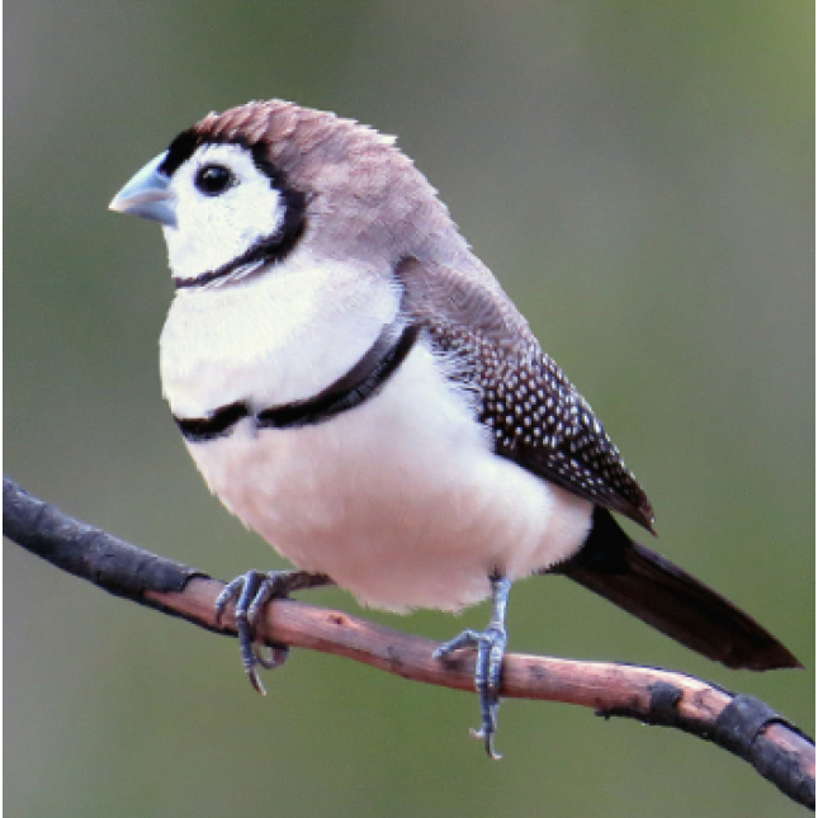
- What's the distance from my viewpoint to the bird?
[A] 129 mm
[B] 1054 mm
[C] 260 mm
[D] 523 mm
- C
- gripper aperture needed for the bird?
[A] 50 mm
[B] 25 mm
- A
